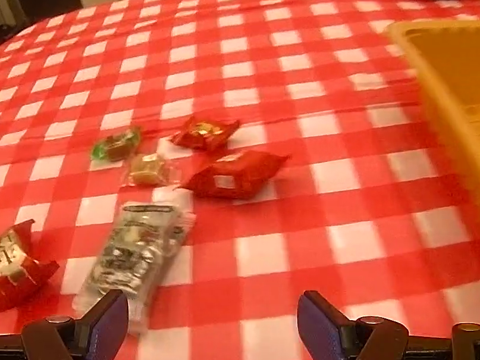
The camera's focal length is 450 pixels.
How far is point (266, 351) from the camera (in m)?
0.208
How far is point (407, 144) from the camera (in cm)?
29.4
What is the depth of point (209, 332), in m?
0.222
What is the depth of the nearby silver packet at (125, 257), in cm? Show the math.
Real span ≈ 4.0 cm
Edges: (103, 246), (165, 277)
Span in pixels = √((165 - 103)² + (277 - 246)²) = 69 px
Distance = focal length × real span / span in pixels = 450 × 4.0 / 69 = 26.1 cm
